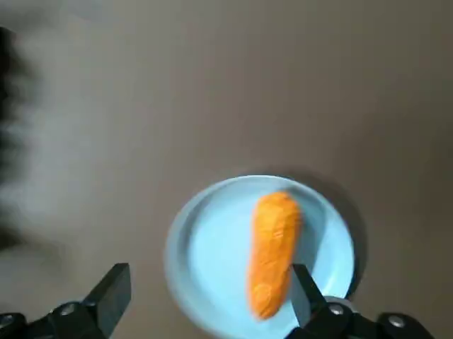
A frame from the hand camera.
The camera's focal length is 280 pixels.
Q: The blue plate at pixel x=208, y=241: still ahead of the fingertips after they advance 30 cm in the direction they face?
A. Yes
B. No
A: B. No
Q: left/right distance from the fingertips to the blue plate
A: left by 1.2 cm
